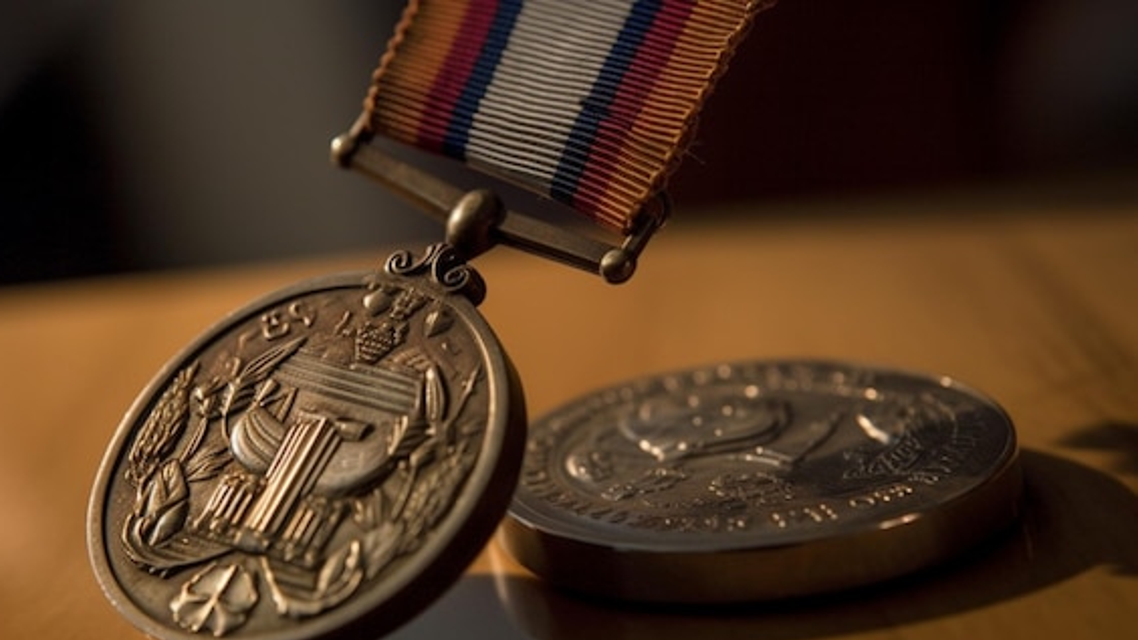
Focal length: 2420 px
Lengthwise, the silver coin at 759,483 comes in at around 39 mm.
